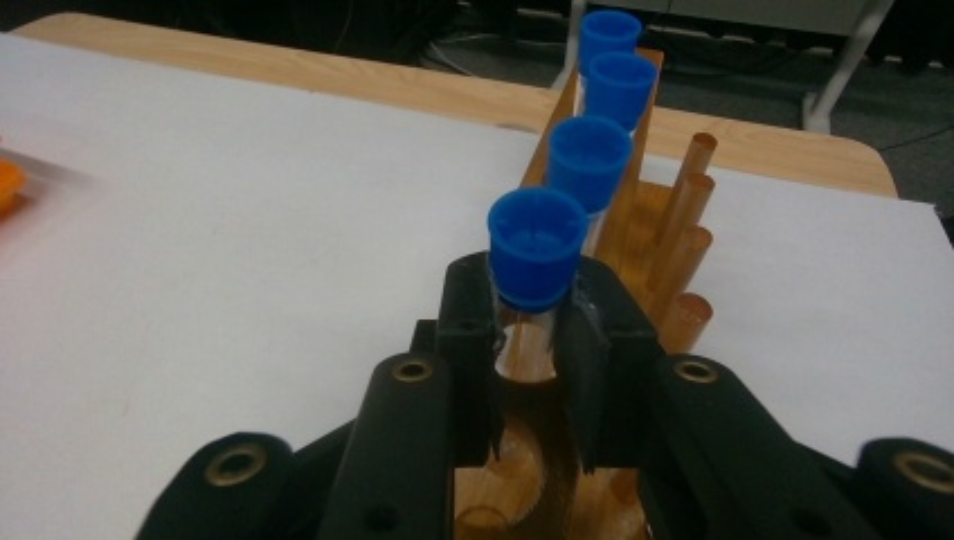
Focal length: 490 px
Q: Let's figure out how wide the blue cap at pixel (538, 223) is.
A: 12 mm
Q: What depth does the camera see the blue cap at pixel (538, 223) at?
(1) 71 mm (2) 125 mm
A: 1
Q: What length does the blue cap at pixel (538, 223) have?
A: 19 mm
